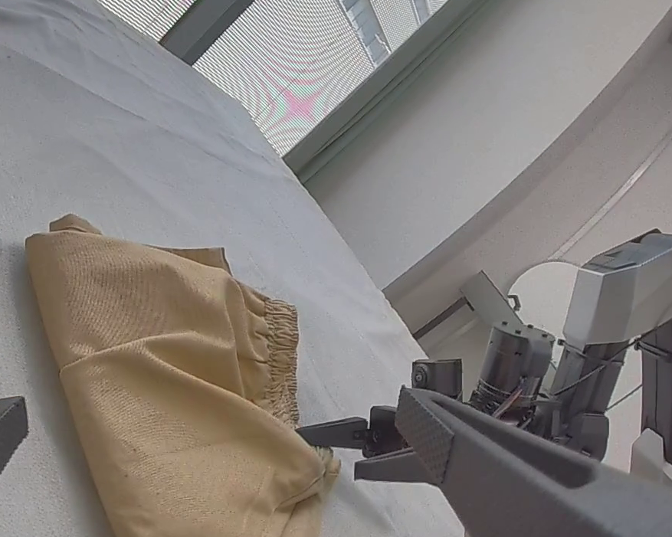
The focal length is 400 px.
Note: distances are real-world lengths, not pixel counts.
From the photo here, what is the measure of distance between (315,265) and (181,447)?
598 mm

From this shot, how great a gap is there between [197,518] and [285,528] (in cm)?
8.7

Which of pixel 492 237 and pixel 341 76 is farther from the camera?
pixel 492 237

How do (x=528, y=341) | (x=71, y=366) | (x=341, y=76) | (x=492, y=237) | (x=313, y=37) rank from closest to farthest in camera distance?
(x=71, y=366)
(x=528, y=341)
(x=313, y=37)
(x=341, y=76)
(x=492, y=237)

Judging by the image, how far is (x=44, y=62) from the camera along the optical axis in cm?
34.3

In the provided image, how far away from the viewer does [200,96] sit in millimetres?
981

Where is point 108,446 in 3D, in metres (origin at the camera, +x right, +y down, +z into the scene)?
(-0.099, 0.088, 0.159)

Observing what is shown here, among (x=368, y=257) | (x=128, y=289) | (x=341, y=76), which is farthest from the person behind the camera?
(x=368, y=257)

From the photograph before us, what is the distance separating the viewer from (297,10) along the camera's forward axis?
1399 mm

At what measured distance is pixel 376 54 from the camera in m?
1.941

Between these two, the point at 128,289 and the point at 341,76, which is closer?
the point at 128,289

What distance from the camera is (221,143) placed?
0.814 metres

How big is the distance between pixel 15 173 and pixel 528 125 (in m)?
2.226

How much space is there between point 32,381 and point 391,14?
6.905ft

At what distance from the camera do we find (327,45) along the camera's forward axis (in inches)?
65.68

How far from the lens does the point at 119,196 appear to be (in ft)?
1.110

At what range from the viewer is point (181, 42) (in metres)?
1.200

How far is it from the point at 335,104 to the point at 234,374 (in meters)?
2.019

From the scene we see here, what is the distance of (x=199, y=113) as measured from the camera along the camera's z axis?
0.830 m

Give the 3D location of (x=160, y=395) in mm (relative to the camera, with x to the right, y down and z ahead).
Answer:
(-93, 74, 204)

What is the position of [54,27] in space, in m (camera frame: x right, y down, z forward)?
(-0.412, -0.368, 0.427)

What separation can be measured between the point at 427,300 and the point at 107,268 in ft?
8.655

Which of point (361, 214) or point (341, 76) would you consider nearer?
point (341, 76)
